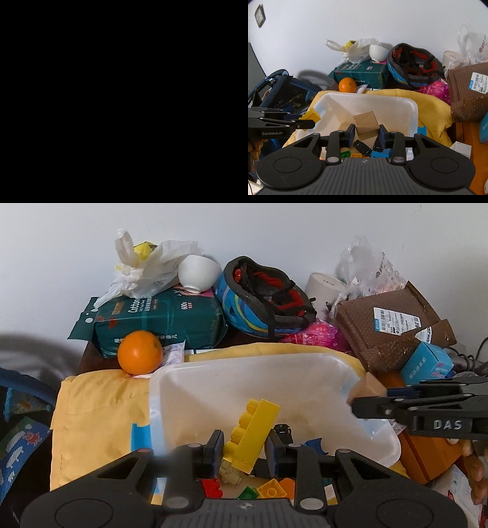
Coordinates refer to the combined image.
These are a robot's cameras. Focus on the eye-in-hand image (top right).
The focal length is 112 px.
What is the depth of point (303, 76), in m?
0.99
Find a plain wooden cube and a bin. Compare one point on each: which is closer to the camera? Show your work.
Plain wooden cube: pixel (366, 127), depth ≈ 12.5 cm
Bin: pixel (411, 104), depth ≈ 23.4 cm
Compare the depths: 12.5 < 23.4
Answer: plain wooden cube
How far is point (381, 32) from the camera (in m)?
0.47
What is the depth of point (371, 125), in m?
0.13
